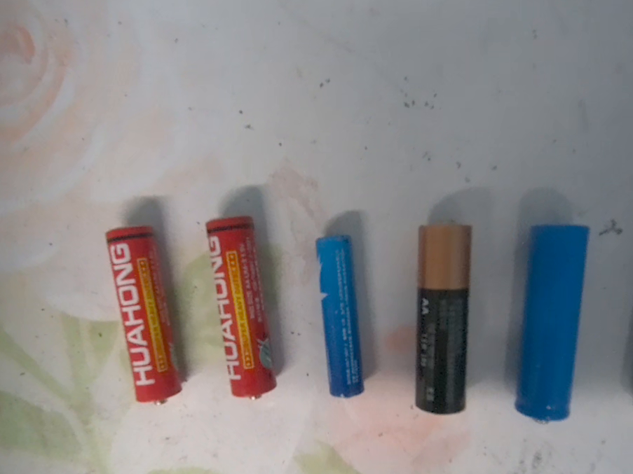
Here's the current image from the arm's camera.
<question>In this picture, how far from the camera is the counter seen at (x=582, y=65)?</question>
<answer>13.5 cm from the camera.</answer>
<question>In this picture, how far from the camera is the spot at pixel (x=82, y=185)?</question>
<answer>14.7 cm from the camera.</answer>
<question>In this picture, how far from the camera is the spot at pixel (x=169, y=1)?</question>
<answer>14.5 cm from the camera.</answer>
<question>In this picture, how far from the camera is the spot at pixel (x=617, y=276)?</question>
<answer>13.3 cm from the camera.</answer>
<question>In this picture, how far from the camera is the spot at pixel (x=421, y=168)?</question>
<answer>13.8 cm from the camera.</answer>
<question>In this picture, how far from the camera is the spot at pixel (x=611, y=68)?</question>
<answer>13.4 cm from the camera.</answer>
